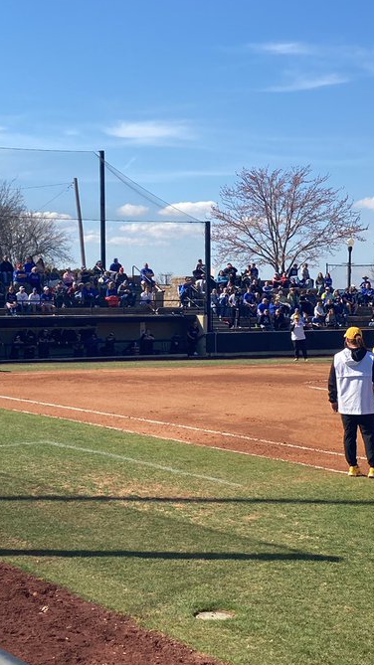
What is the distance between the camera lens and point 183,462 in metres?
14.0

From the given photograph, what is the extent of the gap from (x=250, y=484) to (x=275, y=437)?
4509 mm

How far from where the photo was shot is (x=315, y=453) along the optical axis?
15.1 m

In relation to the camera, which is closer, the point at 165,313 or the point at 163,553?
the point at 163,553

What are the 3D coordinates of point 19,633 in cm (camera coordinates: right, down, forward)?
(-109, 195, 659)

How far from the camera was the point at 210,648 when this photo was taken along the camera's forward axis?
20.7 ft

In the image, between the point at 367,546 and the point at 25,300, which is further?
the point at 25,300

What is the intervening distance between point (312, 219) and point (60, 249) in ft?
67.6

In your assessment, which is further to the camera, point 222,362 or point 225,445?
point 222,362

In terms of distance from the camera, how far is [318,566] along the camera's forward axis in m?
8.44

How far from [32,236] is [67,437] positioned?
40205mm

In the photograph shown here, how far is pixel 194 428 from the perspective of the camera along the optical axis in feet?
58.4

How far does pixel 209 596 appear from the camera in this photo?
7.47 m

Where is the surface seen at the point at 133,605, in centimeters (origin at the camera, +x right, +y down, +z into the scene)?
(-38, 194, 724)

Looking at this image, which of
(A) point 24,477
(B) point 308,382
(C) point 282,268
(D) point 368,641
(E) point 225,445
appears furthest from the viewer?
(C) point 282,268

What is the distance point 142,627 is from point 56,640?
61cm

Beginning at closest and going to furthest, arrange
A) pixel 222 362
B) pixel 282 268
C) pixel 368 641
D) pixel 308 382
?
pixel 368 641 < pixel 308 382 < pixel 222 362 < pixel 282 268

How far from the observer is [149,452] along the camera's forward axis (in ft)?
48.7

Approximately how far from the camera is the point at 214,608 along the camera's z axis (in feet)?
23.7

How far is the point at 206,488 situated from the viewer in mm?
12047

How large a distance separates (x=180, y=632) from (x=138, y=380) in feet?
70.5

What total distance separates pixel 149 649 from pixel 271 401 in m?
16.5

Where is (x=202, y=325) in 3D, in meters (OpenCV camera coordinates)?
(0.65, -0.29, 43.34)
